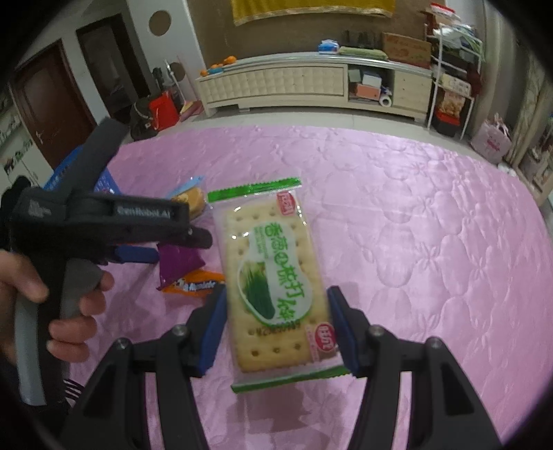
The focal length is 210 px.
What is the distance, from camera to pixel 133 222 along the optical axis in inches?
3.89

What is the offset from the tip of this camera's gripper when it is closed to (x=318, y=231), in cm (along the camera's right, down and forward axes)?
(4.0, -4.1, 8.1)

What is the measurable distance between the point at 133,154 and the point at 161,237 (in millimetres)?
469

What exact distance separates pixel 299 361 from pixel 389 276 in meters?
0.12

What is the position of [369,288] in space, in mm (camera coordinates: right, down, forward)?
(80, 46, 168)

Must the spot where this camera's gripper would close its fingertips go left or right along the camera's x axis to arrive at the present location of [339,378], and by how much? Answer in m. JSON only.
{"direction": "right", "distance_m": 0.047}

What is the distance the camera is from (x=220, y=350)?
0.15 meters

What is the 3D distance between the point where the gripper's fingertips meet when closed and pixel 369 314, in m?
0.08

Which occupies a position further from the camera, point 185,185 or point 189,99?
point 189,99

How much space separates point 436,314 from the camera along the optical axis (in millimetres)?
139

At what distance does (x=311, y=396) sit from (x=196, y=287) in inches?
5.18

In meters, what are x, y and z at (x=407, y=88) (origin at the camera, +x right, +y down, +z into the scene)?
(0.839, -0.950, 0.923)

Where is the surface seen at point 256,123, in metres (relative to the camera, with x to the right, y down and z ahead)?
(-0.138, -0.753, 1.283)

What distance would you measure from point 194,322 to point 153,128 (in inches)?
83.94

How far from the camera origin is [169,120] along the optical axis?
159.5 centimetres

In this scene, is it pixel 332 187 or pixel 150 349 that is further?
pixel 332 187

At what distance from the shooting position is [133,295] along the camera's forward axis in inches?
7.77

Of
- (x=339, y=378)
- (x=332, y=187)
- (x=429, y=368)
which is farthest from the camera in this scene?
(x=332, y=187)

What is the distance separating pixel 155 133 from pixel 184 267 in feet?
6.63

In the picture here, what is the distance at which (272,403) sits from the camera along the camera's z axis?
0.12 metres

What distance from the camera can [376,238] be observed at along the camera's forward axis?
7.66 inches

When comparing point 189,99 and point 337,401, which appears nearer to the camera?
point 337,401

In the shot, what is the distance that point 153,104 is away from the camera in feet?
4.58

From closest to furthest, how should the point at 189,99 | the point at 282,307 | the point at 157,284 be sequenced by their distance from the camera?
the point at 282,307
the point at 157,284
the point at 189,99

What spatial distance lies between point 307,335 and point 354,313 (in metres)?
0.03

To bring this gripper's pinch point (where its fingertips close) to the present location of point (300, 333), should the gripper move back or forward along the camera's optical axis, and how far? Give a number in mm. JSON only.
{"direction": "back", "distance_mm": 36}

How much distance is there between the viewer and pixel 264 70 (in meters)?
1.11
